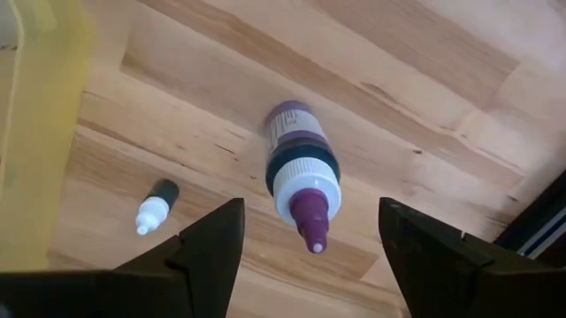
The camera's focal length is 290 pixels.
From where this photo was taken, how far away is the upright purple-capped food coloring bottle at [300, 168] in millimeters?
111 millimeters

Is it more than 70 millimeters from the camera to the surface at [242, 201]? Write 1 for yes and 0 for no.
1

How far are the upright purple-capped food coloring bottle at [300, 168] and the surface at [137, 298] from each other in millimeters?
76 millimeters

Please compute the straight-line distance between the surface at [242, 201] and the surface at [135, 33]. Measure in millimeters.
131 millimeters

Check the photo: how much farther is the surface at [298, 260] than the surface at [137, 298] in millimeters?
218 millimeters

